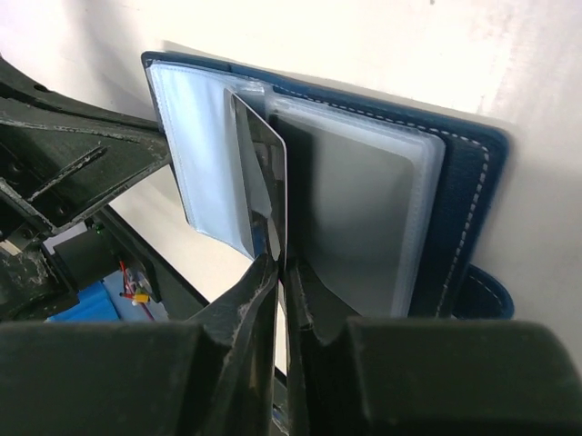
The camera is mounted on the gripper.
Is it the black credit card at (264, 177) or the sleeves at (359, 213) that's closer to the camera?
sleeves
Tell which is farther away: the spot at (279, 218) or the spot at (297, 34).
spot at (279, 218)
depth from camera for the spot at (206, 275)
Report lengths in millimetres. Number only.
272
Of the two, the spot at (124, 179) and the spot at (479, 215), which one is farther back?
spot at (124, 179)
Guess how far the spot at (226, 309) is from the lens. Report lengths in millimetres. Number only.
84
